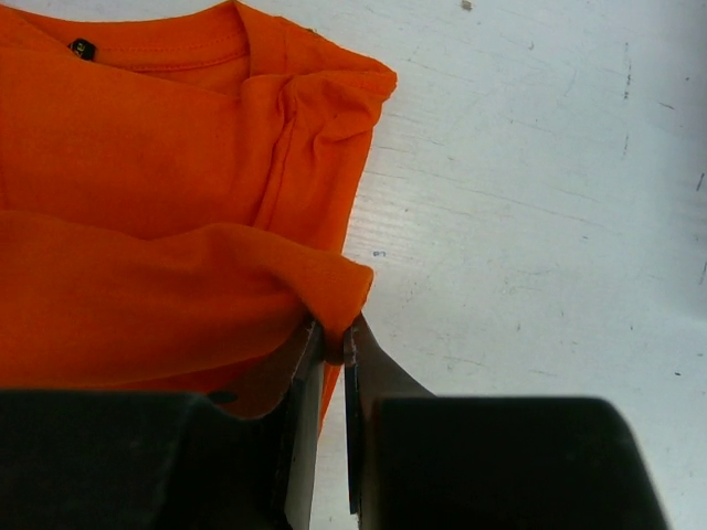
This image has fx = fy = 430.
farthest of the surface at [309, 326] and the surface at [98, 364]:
the surface at [98, 364]
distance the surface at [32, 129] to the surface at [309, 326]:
147 mm
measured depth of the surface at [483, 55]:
234 mm
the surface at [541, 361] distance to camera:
260 mm
